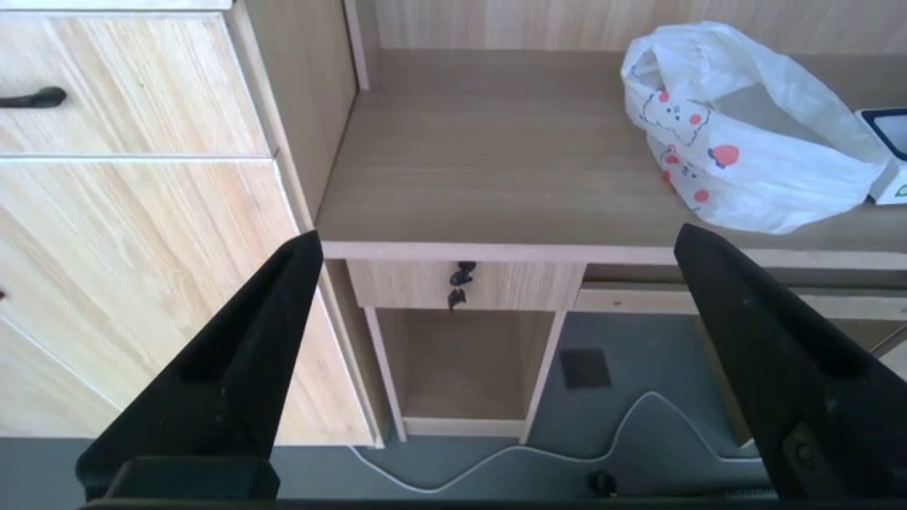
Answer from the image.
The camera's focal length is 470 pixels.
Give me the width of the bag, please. I'd say 304mm.
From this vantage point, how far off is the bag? It's about 494mm away.
